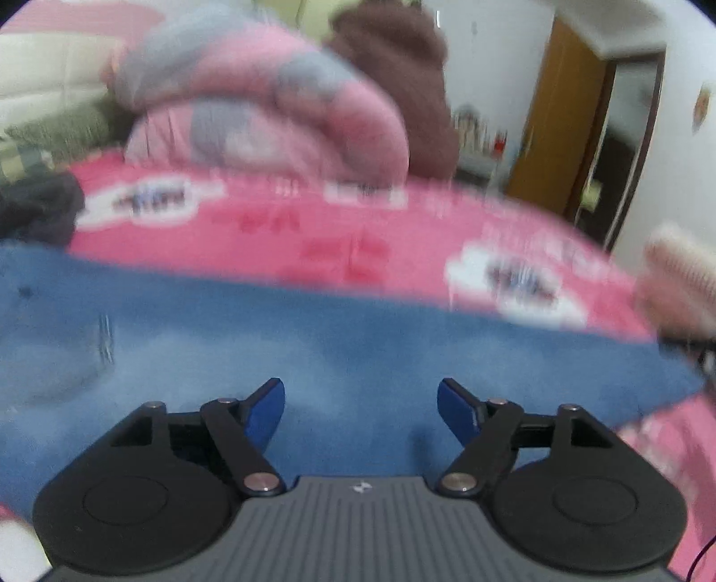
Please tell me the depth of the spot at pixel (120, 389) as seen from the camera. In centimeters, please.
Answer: 14.2 cm.
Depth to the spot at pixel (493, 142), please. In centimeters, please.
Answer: 199.4 cm.
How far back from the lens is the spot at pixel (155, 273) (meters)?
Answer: 0.236 m.
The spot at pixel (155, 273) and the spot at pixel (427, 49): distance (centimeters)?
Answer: 105.3 cm.
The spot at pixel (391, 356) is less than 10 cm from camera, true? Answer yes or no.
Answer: No.
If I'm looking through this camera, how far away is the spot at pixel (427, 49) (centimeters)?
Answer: 81.9 cm.
